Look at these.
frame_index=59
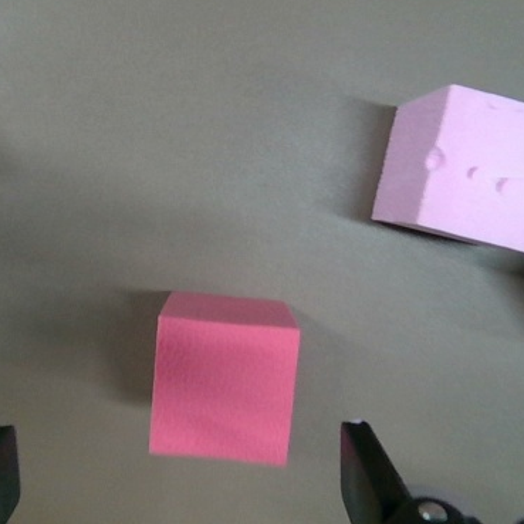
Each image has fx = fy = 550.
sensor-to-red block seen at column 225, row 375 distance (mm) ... 226
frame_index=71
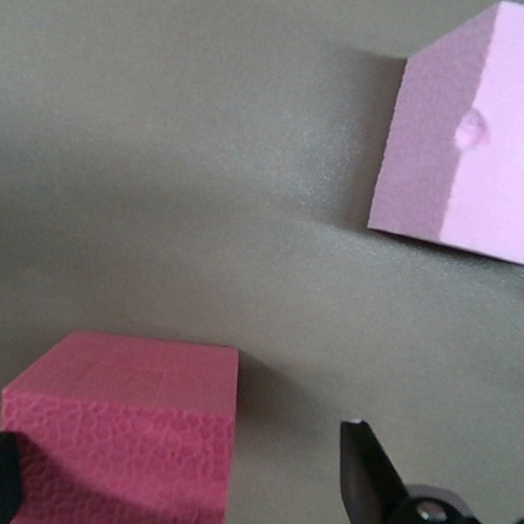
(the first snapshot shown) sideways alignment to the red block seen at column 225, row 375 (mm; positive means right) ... 15
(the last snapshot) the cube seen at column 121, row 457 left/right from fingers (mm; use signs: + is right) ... -13
